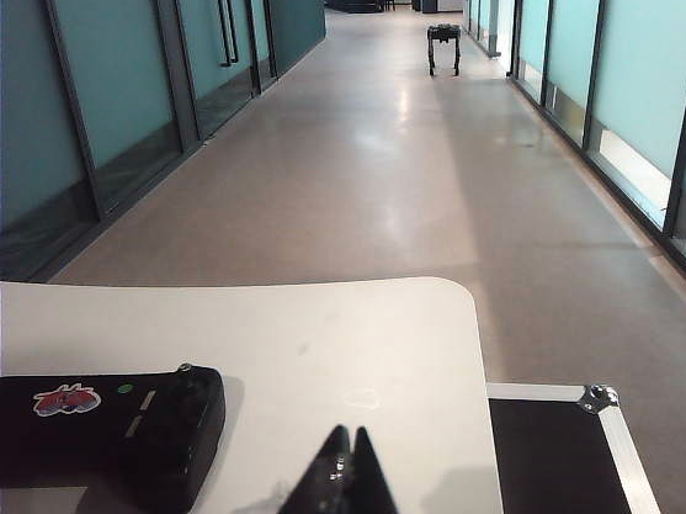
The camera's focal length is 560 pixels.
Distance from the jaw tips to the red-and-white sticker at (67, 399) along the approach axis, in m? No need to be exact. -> The red-and-white sticker at (67, 399) is 0.21 m ahead.
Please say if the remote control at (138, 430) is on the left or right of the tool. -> The answer is left.
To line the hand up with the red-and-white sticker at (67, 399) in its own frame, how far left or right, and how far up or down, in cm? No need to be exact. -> Move 24 cm to the left and 24 cm down.
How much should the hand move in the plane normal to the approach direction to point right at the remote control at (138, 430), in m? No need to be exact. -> The alignment correction needed for the remote control at (138, 430) in the gripper's own frame is 0.17 m to the left and 0.24 m down.
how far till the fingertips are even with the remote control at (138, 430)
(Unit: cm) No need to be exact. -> 18 cm forward.
